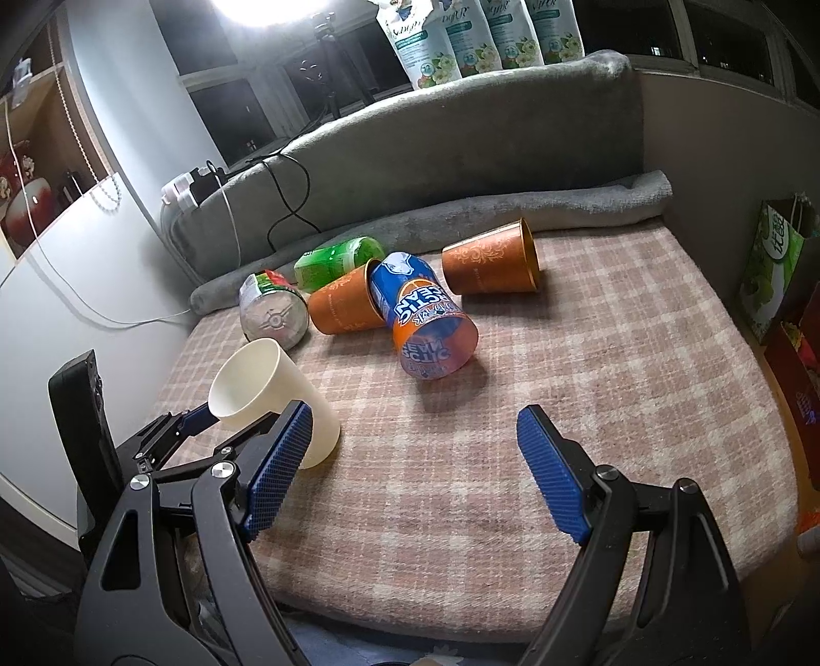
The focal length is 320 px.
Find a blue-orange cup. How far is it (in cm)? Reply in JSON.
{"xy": [434, 336], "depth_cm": 23.4}
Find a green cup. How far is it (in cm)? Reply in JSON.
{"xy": [320, 267], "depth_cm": 38.1}
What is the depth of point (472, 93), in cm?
28.9
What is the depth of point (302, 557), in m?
0.182
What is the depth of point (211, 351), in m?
0.447
